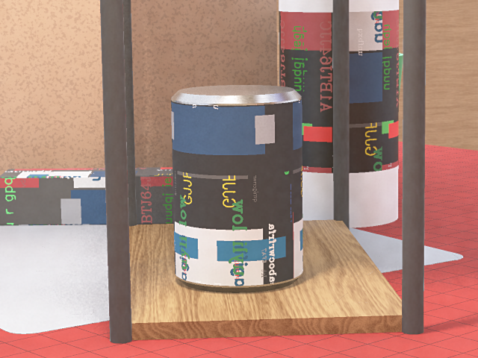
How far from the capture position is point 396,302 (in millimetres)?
735

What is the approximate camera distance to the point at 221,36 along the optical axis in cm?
106.4

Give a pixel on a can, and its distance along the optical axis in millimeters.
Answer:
(237, 187), 747 millimeters

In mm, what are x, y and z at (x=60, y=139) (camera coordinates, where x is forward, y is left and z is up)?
(1062, 139, 31)

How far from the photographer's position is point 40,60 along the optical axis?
105.2cm

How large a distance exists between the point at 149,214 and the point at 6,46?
173 millimetres

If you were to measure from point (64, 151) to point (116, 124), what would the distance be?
0.393 m

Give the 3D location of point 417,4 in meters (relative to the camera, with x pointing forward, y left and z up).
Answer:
(0.678, -0.089, 0.086)

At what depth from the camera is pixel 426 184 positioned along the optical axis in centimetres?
117.7

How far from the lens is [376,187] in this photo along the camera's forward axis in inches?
39.02

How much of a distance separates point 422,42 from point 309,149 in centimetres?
31.1

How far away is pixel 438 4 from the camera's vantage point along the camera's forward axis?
3.985 metres

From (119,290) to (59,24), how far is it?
1.331ft

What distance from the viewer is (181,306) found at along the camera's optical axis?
733 millimetres

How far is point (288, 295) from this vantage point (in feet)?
2.471

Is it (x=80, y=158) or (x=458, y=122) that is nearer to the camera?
(x=80, y=158)

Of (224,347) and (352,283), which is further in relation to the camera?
(352,283)
